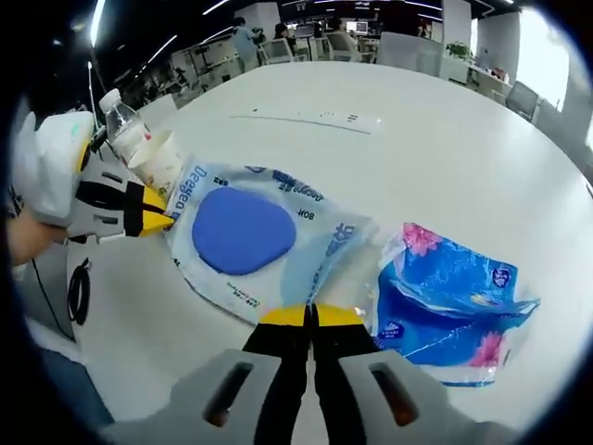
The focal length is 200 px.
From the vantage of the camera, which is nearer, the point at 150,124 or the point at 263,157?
the point at 263,157

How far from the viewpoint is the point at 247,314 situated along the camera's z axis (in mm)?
120

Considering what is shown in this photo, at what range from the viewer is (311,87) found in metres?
0.394

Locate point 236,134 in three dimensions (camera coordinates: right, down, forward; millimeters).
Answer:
(-115, -135, 289)

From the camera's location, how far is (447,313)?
0.086m

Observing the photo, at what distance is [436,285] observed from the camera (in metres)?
0.103

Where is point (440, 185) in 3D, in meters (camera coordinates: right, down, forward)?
(0.141, -0.033, 0.169)

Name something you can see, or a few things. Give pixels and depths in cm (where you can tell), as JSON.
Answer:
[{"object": "long white strip", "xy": [307, 118], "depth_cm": 28.5}, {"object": "blue tissue pack", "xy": [444, 297]}, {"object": "cup", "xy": [162, 163], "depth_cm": 15.7}]

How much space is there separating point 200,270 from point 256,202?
0.081 meters

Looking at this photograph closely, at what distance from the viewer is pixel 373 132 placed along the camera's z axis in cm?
23.9

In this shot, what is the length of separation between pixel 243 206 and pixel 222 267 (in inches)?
2.40

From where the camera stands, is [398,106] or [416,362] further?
[398,106]

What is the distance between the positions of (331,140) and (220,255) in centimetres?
18.7

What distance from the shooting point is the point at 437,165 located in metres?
0.187

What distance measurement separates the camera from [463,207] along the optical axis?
0.150 metres

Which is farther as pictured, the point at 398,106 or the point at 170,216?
the point at 398,106

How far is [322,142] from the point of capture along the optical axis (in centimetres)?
23.6

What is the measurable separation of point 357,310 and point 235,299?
0.086 metres
